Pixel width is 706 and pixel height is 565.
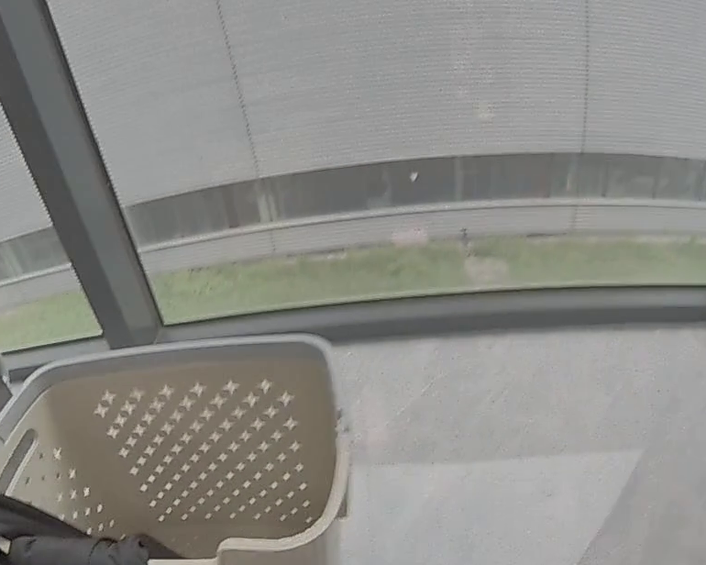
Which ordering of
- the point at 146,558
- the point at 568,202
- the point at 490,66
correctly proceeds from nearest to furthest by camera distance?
1. the point at 146,558
2. the point at 490,66
3. the point at 568,202

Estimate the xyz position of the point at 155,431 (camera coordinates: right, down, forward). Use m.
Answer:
(-0.246, 0.181, 0.543)

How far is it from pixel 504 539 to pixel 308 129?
787 millimetres

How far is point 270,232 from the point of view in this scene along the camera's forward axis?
1037mm

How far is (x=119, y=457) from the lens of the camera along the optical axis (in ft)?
1.832

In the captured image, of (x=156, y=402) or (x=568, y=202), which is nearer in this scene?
(x=156, y=402)

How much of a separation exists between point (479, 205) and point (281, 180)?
1.354 feet

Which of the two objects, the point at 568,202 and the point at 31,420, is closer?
the point at 31,420

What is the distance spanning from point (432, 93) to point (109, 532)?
945mm

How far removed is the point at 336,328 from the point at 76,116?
692mm

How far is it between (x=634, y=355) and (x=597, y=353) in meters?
0.086

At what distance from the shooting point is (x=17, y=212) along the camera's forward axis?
3.021 ft

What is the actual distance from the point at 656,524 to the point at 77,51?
1.269m

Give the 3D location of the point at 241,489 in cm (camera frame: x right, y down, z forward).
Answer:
(-14.7, 28.0, 59.9)

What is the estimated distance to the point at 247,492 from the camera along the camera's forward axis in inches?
23.59

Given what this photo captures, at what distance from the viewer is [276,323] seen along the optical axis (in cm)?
108.0

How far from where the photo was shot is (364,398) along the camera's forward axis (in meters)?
0.921

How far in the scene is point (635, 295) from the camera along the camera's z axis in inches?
44.69

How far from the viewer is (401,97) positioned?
93.5cm

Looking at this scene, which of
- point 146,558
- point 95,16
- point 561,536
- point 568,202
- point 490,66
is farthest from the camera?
point 568,202

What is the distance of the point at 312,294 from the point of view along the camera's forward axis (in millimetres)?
1116

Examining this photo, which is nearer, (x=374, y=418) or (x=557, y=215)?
(x=374, y=418)

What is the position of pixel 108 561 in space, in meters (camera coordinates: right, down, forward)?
(-0.182, 0.207, 0.285)
